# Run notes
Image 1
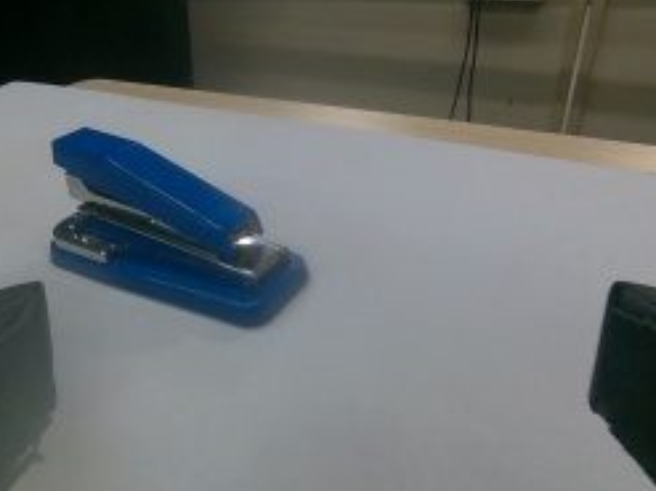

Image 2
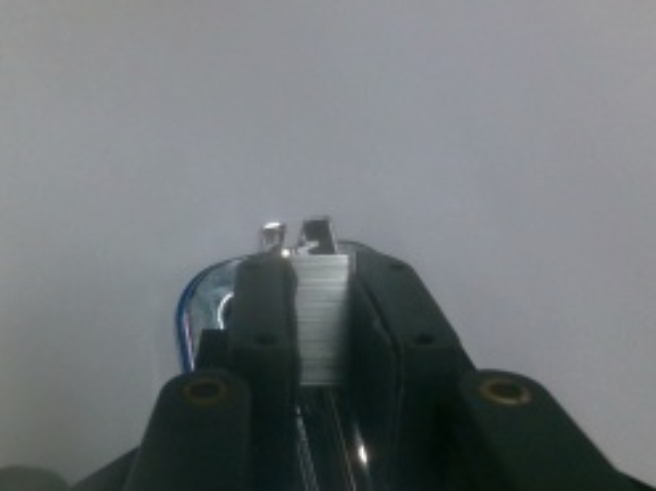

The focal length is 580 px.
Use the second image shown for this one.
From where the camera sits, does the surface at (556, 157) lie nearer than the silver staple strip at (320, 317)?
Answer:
no
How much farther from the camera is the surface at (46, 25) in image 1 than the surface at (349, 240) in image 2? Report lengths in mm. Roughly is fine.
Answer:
828 millimeters
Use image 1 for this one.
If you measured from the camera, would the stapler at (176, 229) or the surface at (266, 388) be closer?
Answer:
the surface at (266, 388)
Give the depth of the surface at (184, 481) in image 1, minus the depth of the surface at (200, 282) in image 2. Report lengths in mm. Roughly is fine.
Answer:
37 millimeters
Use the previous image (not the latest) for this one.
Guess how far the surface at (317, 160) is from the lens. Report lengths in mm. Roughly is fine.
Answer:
390 millimeters
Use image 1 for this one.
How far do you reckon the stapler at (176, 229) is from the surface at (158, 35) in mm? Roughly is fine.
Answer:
1140 millimeters
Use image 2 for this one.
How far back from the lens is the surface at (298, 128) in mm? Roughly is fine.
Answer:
174 millimeters
